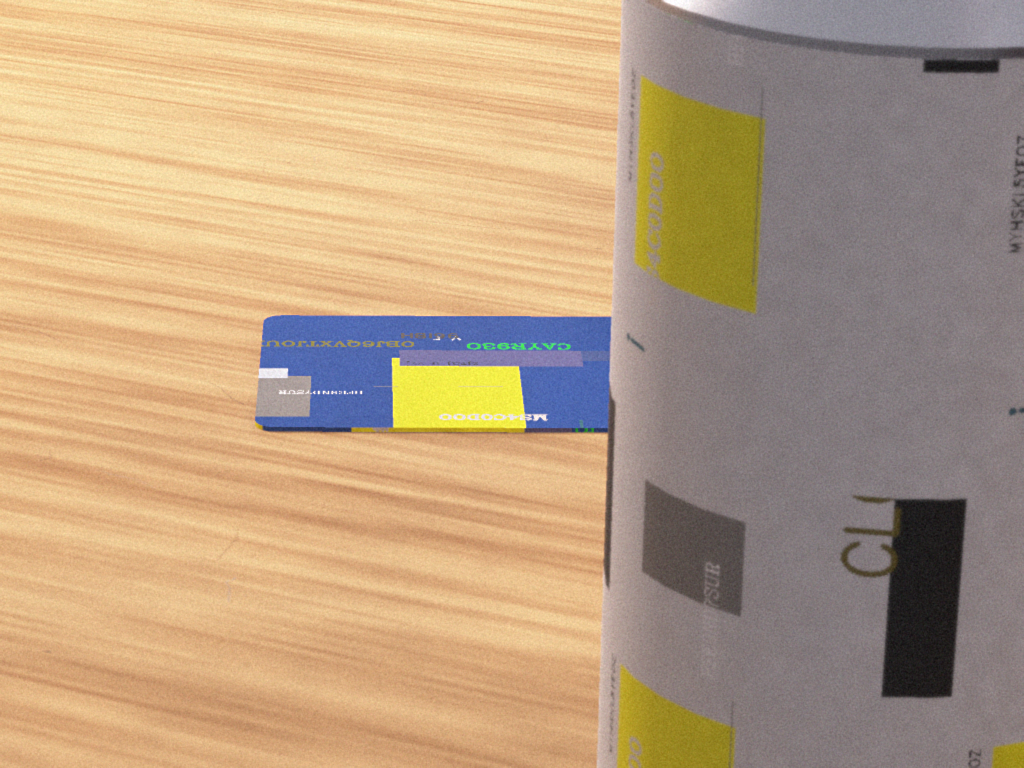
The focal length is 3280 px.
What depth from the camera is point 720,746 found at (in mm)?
306

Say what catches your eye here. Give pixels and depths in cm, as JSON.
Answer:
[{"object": "card", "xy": [434, 374], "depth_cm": 56.4}]

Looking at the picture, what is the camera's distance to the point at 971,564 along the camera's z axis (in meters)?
0.294

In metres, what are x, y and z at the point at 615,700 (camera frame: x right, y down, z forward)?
(0.010, 0.031, 0.319)

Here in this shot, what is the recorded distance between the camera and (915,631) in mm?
296

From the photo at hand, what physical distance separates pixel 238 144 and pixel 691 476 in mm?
401

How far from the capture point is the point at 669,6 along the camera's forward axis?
28.9 cm

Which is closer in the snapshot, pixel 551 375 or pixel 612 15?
pixel 551 375

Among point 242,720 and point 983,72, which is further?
point 242,720

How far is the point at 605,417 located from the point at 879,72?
27.1cm

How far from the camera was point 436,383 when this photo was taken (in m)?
0.560

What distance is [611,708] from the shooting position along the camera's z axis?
1.052ft

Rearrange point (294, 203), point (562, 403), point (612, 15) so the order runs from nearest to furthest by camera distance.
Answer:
point (562, 403) < point (294, 203) < point (612, 15)

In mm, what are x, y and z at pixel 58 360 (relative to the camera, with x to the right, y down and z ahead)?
(-79, -4, 569)

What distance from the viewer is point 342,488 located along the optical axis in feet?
1.700

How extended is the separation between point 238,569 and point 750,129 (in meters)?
0.219

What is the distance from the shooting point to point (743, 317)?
29.1 cm

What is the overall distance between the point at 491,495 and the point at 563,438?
0.027 meters
